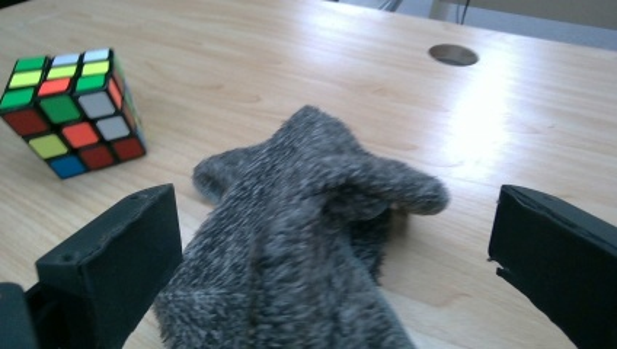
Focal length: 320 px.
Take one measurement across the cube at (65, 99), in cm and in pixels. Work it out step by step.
Physical size ≈ 7.4 cm
Endpoints: (54, 57), (84, 171)
Size in the image = √((84 - 54)² + (171 - 57)²) = 118 px
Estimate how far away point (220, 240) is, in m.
0.14
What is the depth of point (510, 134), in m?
0.24
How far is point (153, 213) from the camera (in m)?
0.07
